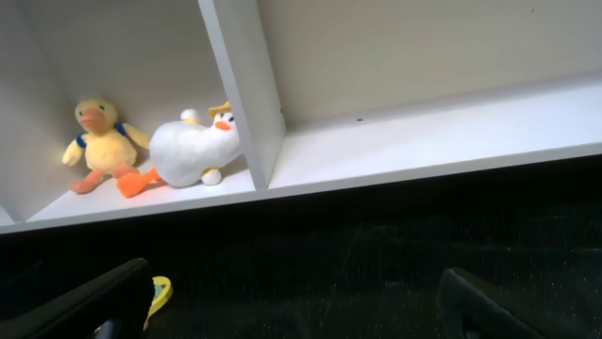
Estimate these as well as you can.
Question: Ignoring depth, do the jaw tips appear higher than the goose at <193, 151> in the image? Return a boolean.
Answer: False.

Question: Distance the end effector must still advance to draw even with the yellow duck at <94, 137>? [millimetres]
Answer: The yellow duck at <94, 137> is 318 mm ahead.

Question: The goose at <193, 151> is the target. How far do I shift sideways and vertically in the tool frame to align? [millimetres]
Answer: Move the gripper 120 mm left and 65 mm down.

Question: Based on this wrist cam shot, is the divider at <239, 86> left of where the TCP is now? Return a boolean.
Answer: True

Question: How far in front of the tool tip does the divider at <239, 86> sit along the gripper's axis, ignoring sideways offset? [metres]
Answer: 0.207 m or so.

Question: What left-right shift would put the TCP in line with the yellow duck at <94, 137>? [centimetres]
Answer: Should be 29.0 cm left.

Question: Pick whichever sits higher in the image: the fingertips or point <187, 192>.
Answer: Point <187, 192> is higher in the image.

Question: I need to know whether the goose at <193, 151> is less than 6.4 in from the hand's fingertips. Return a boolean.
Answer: False

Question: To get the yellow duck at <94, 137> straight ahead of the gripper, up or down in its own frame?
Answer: Move down.

